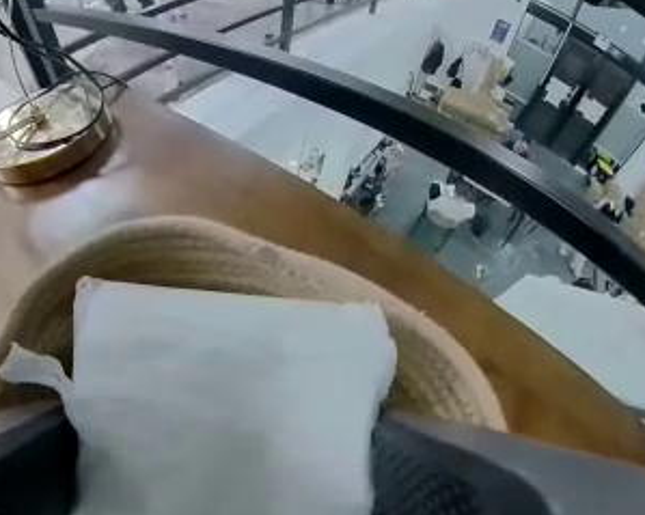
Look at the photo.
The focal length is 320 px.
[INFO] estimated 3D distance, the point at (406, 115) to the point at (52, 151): 34.4 centimetres.
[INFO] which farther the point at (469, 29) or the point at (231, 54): The point at (469, 29).
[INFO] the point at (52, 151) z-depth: 23.4 centimetres.
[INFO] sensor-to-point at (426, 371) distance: 14.4 centimetres.
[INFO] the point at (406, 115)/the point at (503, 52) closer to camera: The point at (406, 115).
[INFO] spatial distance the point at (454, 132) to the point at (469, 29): 753.2 centimetres.
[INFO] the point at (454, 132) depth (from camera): 29.7 centimetres.
